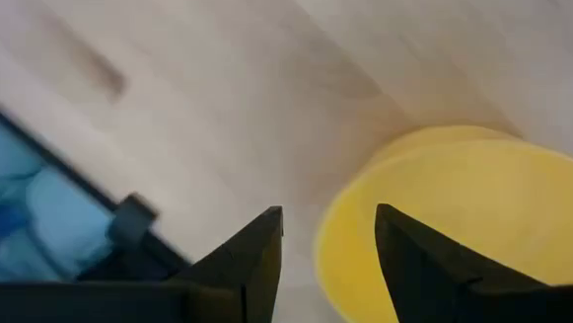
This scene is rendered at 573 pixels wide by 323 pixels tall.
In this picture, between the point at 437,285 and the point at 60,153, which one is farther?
the point at 60,153

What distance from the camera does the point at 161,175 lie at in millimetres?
211

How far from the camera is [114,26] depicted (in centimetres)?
16.8

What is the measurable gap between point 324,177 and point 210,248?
11.0 centimetres

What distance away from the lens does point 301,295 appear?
0.229m

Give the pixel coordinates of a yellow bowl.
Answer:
(452, 229)

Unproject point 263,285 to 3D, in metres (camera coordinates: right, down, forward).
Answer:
(-0.005, 0.029, 0.074)

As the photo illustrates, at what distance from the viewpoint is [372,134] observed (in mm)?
156

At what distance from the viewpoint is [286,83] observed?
156mm

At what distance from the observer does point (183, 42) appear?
162 mm

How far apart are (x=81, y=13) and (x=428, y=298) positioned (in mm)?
204

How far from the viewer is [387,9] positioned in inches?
5.07

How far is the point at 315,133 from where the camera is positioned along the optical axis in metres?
0.165

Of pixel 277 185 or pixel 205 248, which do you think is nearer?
pixel 277 185

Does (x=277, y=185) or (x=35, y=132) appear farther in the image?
(x=35, y=132)

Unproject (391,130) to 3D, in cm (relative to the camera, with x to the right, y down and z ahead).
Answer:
(5.0, -1.5, 15.2)

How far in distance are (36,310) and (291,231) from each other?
17.1cm

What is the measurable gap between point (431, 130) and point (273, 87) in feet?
0.255
